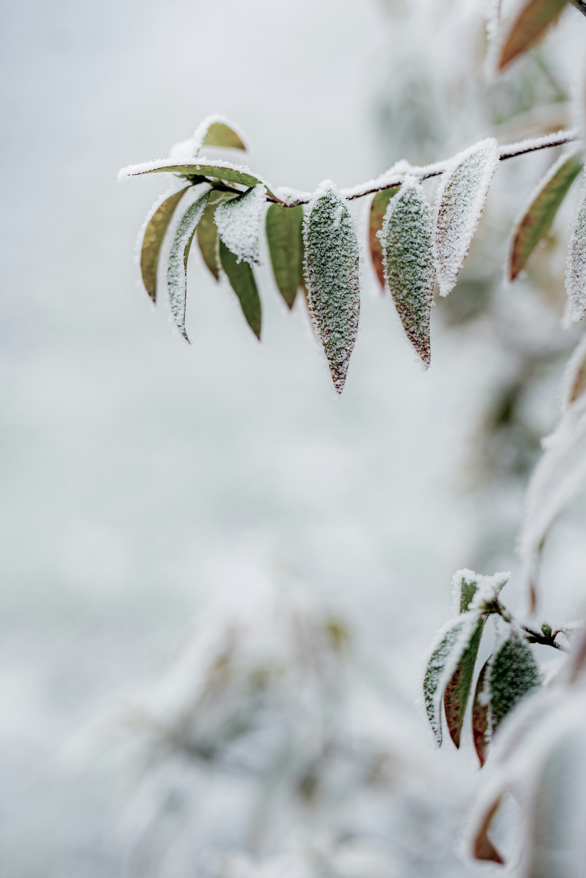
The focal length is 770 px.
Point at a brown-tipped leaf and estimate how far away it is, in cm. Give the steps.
Location: (156, 241)
Opposite edges: (146, 291), (175, 192)
Apparent span = sqrt((175 - 146)^2 + (291 - 192)^2) = 103 px
Real span ≈ 3.2 cm
Depth = focal length * real span / apparent span = 770 * 3.2 / 103 = 23.9 cm
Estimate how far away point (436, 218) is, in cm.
21.5
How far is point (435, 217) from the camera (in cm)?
21.6
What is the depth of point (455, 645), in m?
0.22
